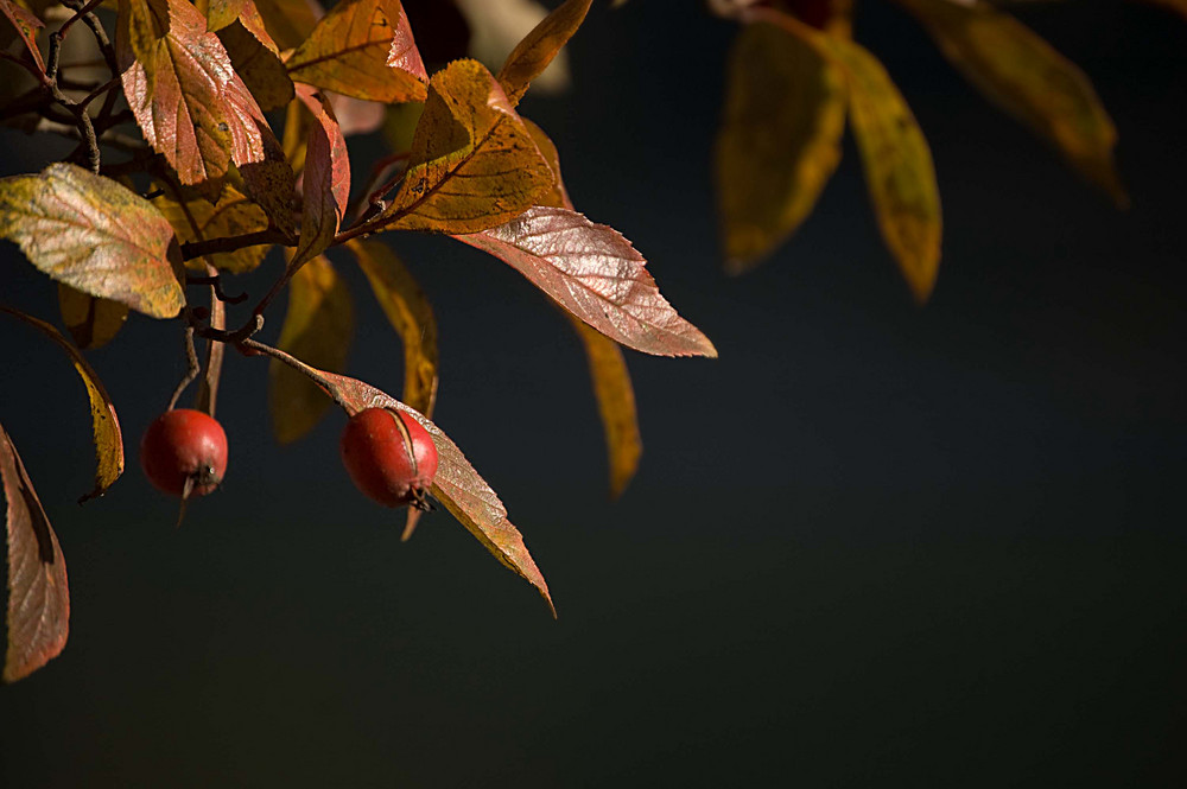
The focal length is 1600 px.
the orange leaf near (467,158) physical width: 2cm
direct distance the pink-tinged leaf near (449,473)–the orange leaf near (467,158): 5cm
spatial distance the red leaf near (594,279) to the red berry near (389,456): 4cm
